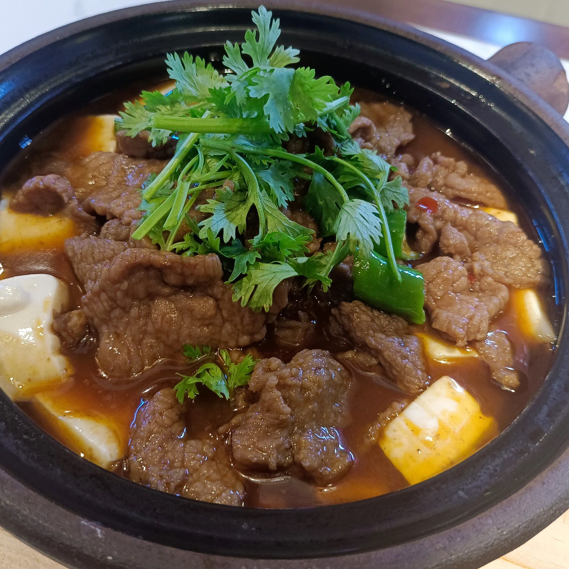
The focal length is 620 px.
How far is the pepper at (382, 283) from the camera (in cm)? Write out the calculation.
Endpoints: (352, 270), (423, 301)
Actual size ≈ 2.9 cm
Size in pixels = √((423 − 352)² + (301 − 270)²) = 77 px
Distance from the camera = focal length × actual size / size in pixels = 620 × 2.9 / 77 = 23.4 cm
